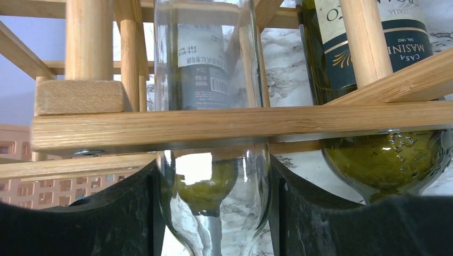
Operator: Moving sideways, through which edge could the wine bottle seen at (389, 164) leave the frame only after the longer trip: left or right?
Robot: Left
Operator: Which half of the picture (left or right) would you mask so that the wine bottle seen at (389, 164) disappears?
Robot: Right
